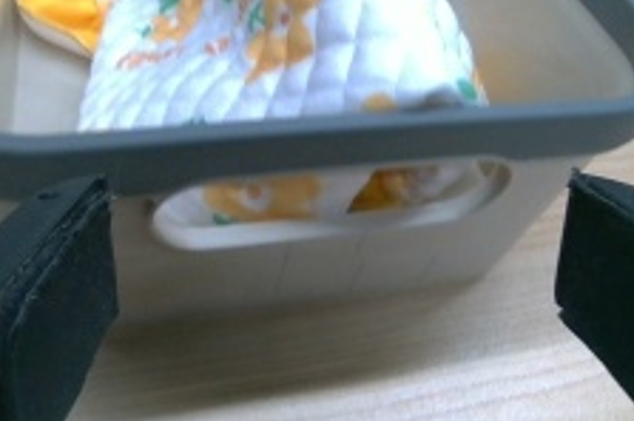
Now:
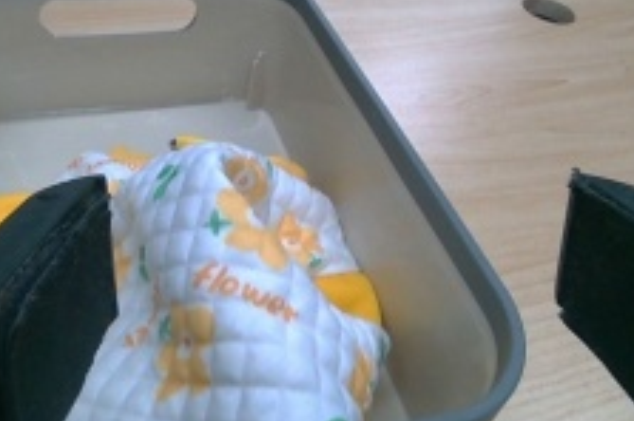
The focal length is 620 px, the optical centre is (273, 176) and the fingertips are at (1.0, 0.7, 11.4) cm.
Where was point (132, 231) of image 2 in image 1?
out of view
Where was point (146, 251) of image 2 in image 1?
out of view
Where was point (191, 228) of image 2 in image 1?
out of view
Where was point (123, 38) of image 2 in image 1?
out of view
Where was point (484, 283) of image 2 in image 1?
out of view
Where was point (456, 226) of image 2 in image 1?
out of view
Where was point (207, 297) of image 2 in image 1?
out of view
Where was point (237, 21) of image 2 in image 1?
out of view
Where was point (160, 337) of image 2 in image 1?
[249, 31]
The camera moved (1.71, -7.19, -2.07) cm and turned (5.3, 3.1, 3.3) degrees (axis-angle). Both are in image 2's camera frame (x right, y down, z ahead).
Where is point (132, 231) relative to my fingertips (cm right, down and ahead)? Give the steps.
In image 1: out of view, so can't triangulate
Depth ≈ 22.6 cm
Right of the camera = (x − centre x) × depth ÷ focal length = (132 − 273) × 22.6 ÷ 620 = -5.1 cm
Down from the camera = (y − centre y) × depth ÷ focal length = (231 − 176) × 22.6 ÷ 620 = 2.0 cm
From the fingertips = (right, down, depth) − fingertips = (-5.1, 2.0, 22.6) − (1.0, 0.7, 11.4) = (-6.1, 1.3, 11.2) cm
If I closed now, would that point be between the fingertips? no
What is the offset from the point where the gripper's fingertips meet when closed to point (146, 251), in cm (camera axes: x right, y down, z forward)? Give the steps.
In image 1: out of view, so can't triangulate
Depth ≈ 20.1 cm
Right of the camera = (x − centre x) × depth ÷ focal length = (146 − 273) × 20.1 ÷ 620 = -4.1 cm
Down from the camera = (y − centre y) × depth ÷ focal length = (251 − 176) × 20.1 ÷ 620 = 2.4 cm
From the fingertips = (right, down, depth) − fingertips = (-4.1, 2.4, 20.1) − (1.0, 0.7, 11.4) = (-5.1, 1.7, 8.7) cm
If I closed now, would that point be between the fingertips? no
